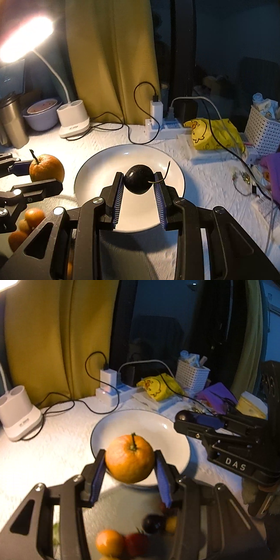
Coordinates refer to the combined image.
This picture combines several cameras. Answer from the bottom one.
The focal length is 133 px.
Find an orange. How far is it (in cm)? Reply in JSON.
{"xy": [130, 460], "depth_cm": 9.1}
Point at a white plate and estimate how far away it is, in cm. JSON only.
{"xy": [147, 423], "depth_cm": 28.9}
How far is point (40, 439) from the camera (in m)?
0.23
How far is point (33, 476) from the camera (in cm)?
16.3
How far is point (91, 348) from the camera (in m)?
0.29
